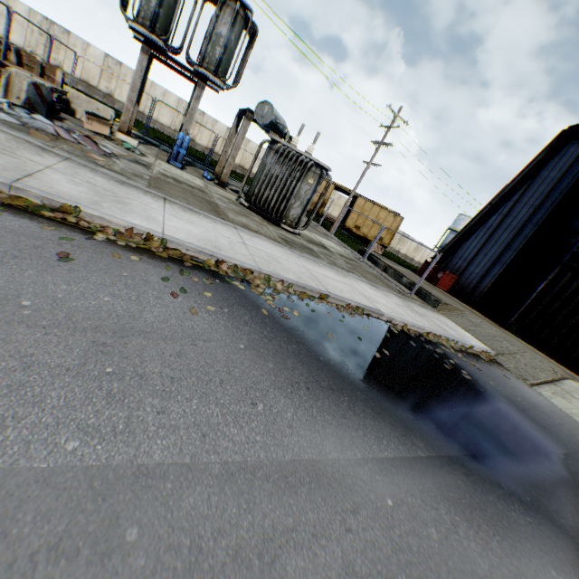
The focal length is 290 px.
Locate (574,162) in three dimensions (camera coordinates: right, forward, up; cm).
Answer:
(1548, 1570, 689)

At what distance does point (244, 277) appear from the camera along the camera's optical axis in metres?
5.55

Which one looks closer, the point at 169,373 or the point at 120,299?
the point at 169,373

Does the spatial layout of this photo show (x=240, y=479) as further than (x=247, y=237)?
No

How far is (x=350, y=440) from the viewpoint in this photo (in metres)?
3.00

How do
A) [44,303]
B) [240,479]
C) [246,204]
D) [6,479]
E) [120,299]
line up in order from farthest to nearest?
[246,204] > [120,299] > [44,303] > [240,479] > [6,479]

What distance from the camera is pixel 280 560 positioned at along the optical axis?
175 centimetres

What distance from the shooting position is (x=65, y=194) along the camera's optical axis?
4.37 m

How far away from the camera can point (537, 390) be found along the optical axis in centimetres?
962

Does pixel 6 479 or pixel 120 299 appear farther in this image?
pixel 120 299

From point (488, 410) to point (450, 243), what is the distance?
56.3 ft

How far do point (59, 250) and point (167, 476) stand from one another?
2991 mm

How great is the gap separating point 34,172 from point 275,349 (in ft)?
15.4

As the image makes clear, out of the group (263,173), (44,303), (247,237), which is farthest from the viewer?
(263,173)

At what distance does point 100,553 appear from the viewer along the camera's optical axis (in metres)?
1.41

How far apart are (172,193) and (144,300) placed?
556 cm

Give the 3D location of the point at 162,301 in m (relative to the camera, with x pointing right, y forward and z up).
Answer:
(-1.55, 3.53, -0.15)

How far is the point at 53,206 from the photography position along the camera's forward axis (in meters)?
4.14

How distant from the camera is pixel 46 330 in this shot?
2.36 metres

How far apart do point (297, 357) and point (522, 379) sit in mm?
10246

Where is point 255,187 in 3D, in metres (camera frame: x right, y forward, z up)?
(-1.40, 11.93, 4.19)

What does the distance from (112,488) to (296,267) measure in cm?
615

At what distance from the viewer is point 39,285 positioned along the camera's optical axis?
2.76 m
